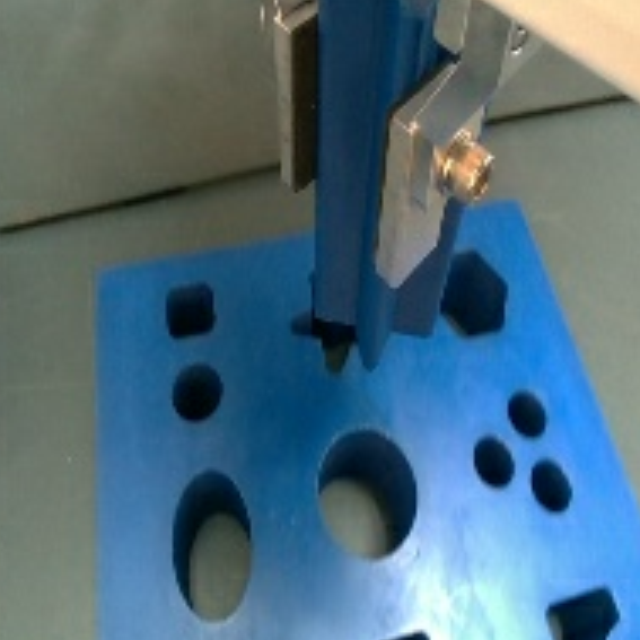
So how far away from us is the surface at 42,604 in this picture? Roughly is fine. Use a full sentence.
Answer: The camera sees the surface at 42,604 at a depth of 0.25 meters.
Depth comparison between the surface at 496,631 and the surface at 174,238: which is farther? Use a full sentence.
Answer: Of the surface at 496,631 and the surface at 174,238, the one sitting further away is the surface at 174,238.
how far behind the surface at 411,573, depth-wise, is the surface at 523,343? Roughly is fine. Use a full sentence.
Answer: The camera's distance to the surface at 523,343 is greater than its distance to the surface at 411,573 by 0.05 meters.
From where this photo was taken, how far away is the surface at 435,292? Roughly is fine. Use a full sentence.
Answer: In this image, the depth of the surface at 435,292 is roughly 0.17 meters.
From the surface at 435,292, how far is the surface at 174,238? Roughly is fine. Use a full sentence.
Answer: The distance of the surface at 435,292 from the surface at 174,238 is about 0.21 meters.
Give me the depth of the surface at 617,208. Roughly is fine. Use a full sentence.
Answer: The depth of the surface at 617,208 is 0.37 meters.
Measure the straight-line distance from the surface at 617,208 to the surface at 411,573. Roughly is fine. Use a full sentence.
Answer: distance from the surface at 617,208 to the surface at 411,573 is roughly 0.27 meters
